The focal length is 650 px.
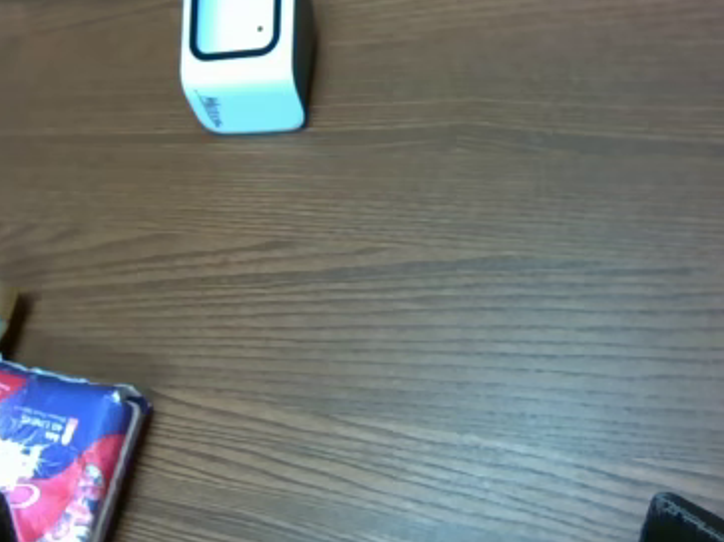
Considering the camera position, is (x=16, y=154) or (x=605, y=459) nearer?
(x=605, y=459)

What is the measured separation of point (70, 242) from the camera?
51.8 cm

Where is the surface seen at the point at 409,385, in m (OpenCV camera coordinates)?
(0.030, 0.073, 0.411)

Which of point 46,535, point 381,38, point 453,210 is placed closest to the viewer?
point 46,535

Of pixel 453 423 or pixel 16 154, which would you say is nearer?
pixel 453 423

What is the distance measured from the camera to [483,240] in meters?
0.440

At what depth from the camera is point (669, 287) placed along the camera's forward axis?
40.1cm

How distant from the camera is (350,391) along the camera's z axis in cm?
41.7

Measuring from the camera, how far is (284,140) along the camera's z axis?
1.672ft

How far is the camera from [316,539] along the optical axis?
0.385 m

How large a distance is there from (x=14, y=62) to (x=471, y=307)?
512 millimetres

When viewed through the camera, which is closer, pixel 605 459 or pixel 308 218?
pixel 605 459

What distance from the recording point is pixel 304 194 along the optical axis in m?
0.485

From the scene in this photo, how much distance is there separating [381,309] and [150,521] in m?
0.206

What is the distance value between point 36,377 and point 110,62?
0.317 meters

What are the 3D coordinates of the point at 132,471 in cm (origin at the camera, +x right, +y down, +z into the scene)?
(-15.6, 13.7, 42.8)

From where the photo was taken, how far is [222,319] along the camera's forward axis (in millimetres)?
458

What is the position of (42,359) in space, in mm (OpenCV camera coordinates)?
(-244, 68, 478)

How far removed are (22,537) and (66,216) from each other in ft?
0.873

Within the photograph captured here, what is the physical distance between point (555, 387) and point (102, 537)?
293 millimetres

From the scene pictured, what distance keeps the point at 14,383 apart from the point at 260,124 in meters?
0.257

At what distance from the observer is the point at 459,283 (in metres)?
0.431

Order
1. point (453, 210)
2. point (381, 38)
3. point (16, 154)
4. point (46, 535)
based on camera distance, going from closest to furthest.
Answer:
point (46, 535)
point (453, 210)
point (381, 38)
point (16, 154)
